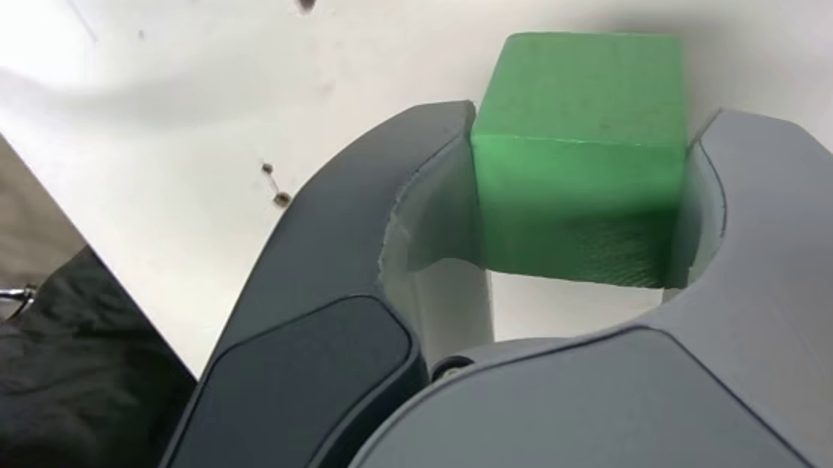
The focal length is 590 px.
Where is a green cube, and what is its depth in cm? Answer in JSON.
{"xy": [582, 150], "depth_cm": 10.1}
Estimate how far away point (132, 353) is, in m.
0.576
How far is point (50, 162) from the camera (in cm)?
34.0
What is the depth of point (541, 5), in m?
0.235
